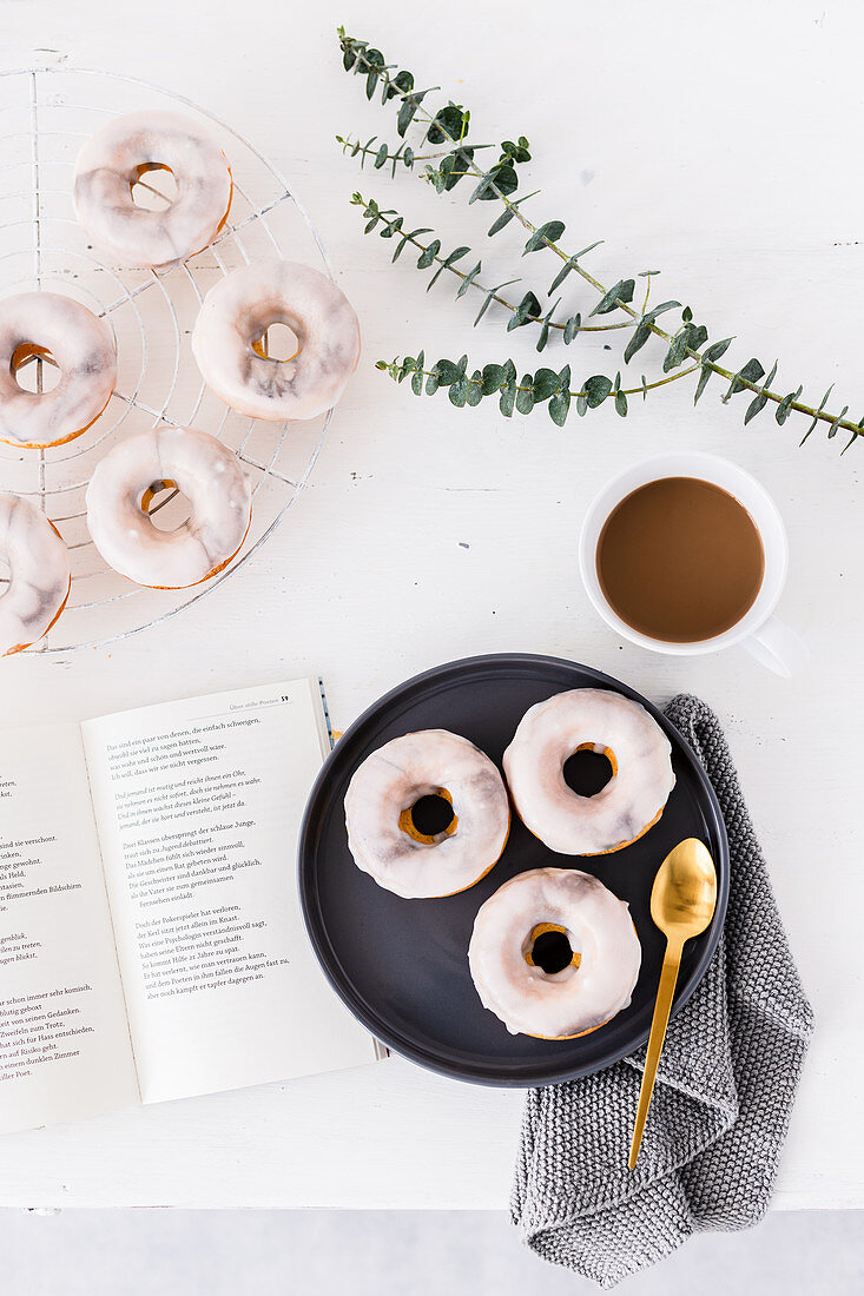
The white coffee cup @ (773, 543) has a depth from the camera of 67.7 cm.
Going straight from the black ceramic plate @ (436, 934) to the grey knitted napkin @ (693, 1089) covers 14.3 cm.
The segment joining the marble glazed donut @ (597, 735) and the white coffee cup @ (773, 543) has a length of 12.2 cm.
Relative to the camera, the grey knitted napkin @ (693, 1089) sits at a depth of 69.5 cm.
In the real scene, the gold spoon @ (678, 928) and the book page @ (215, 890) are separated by 23.3 cm, point to point.
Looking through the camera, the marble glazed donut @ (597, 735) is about 66.7 cm away.
